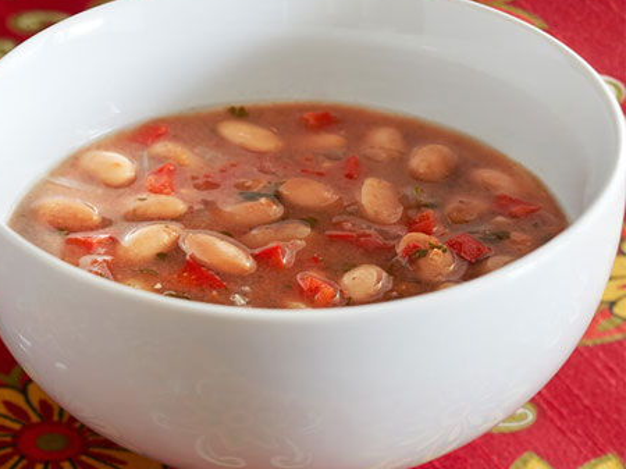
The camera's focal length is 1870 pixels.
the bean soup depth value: 40.9 cm
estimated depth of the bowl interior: 45.2 cm
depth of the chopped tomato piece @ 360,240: 39.3 cm
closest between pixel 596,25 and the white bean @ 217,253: the white bean @ 217,253
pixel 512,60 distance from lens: 41.8 cm
